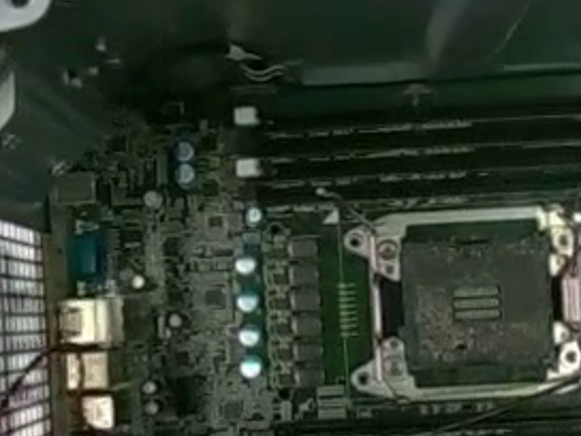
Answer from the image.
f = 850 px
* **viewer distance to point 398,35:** 290 millimetres
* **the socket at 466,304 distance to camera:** 340 millimetres
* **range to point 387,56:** 316 millimetres
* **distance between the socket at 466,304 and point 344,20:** 131 millimetres
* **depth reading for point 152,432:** 340 millimetres
